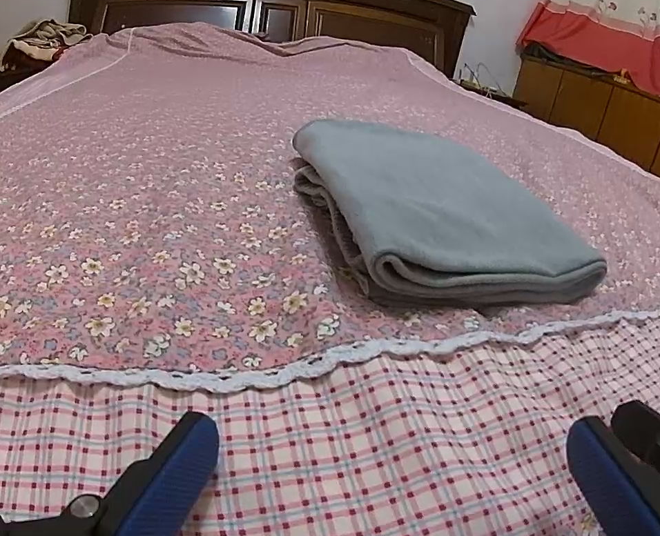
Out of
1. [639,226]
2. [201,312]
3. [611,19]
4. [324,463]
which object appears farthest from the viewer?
[611,19]

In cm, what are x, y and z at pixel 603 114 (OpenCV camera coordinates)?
(152.2, -91.9, 197.2)

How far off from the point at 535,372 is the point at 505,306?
0.056 metres

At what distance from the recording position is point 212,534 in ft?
0.378

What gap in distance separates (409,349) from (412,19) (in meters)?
2.675

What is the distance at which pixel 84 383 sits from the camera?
15.0cm

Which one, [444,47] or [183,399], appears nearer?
[183,399]

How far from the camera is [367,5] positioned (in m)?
2.213

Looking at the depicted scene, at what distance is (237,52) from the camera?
168.1cm

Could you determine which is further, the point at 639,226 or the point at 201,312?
the point at 639,226

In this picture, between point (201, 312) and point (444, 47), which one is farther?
point (444, 47)

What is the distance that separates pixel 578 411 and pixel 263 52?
193.1 cm

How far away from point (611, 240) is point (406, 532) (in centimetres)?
36.2

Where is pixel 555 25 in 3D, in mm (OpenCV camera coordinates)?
(1500, -1758, 2344)

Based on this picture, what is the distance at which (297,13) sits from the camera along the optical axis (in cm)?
215.0

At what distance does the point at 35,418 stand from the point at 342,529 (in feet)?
0.407

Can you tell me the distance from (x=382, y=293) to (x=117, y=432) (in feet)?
0.490

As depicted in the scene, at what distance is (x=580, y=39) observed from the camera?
2.191 meters

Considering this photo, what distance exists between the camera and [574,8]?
7.309 feet

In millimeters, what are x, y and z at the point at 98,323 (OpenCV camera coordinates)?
(-111, 24, 181)

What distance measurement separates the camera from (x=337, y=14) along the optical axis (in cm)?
220.1

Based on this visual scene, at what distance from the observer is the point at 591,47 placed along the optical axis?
2127 mm

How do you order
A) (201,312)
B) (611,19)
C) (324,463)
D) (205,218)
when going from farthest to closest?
(611,19) → (205,218) → (201,312) → (324,463)
